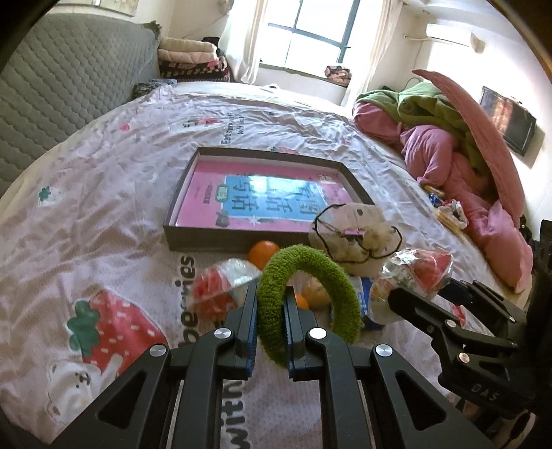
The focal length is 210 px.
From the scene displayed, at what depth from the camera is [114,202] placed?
252 millimetres

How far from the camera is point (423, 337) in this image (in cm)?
19.0

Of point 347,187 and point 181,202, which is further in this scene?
point 347,187

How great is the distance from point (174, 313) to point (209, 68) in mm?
1928

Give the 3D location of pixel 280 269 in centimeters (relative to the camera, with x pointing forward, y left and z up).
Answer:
(11.3, -0.4, -1.7)

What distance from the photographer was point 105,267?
0.596 ft

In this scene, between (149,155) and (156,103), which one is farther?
(156,103)

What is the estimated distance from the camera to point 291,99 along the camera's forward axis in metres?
1.114

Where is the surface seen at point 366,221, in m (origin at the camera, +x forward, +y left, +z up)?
(0.220, -0.104, 0.017)

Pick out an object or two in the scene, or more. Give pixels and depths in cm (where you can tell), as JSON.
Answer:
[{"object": "dark shallow box", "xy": [262, 196], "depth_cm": 32.9}, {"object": "fuzzy green ring", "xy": [310, 277]}, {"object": "grey quilted headboard", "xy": [68, 79]}]

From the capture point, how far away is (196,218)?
27.0 centimetres

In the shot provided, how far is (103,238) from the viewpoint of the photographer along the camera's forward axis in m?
0.212

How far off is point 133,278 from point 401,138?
3.301ft

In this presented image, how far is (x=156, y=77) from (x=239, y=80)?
1.113m

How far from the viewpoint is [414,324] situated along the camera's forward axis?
10.3cm

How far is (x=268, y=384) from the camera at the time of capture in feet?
0.485

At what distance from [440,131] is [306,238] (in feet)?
2.454

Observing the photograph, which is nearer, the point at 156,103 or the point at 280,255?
the point at 280,255
